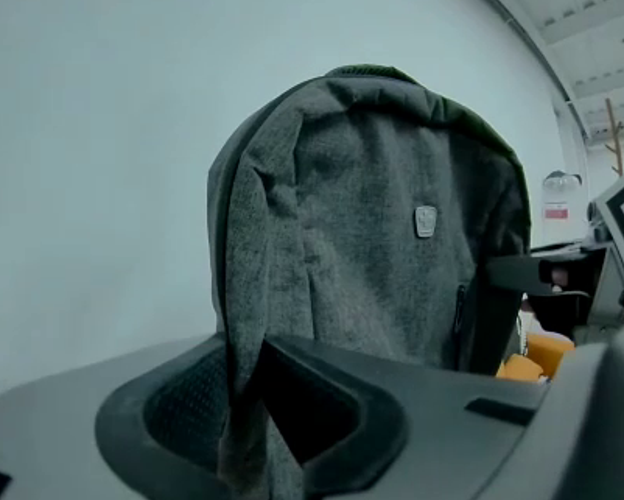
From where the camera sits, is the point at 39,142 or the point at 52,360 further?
the point at 52,360

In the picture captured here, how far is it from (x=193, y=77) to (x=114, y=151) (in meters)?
0.263

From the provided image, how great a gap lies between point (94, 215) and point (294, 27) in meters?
0.740

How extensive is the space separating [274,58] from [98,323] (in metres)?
0.789

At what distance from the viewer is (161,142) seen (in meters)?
0.399

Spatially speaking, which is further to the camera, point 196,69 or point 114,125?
point 196,69

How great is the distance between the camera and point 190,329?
1.557 ft

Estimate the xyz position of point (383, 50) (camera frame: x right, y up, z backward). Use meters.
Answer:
(0.281, 0.637, -0.637)

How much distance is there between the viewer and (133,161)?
375mm

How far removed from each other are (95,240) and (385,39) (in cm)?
105.3

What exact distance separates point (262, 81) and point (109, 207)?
1.564 feet

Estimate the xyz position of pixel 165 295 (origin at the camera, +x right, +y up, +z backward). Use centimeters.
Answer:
(-30.7, -10.8, -44.3)

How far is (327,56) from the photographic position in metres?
0.551

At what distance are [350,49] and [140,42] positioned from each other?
603 mm

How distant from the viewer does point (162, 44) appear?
0.365 m

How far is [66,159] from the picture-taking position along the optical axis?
0.297 meters

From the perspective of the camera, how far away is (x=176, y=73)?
1.294 ft

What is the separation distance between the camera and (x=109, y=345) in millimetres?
389

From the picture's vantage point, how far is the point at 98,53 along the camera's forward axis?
0.957 ft

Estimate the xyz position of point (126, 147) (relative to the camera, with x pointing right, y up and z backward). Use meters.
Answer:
(-0.384, 0.215, -0.363)
